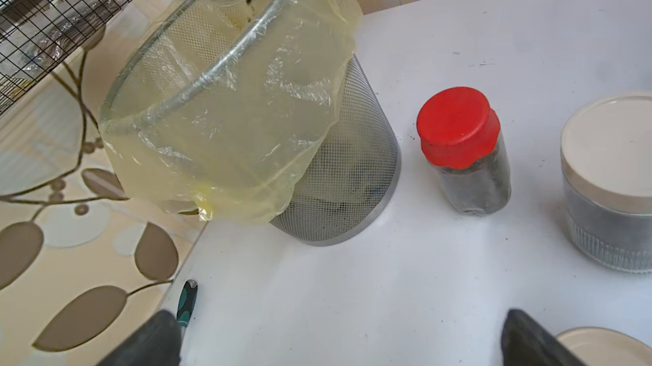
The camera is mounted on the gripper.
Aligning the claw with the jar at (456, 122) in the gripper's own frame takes 10.0 centimetres to the right and 2.4 centimetres down.
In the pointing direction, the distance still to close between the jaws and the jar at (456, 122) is 19.7 centimetres.
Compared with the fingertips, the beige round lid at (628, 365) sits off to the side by 19.1 centimetres to the right.
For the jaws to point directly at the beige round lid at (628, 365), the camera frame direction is down.
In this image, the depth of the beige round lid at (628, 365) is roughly 21.6 centimetres.
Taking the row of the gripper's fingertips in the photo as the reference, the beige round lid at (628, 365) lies below it.
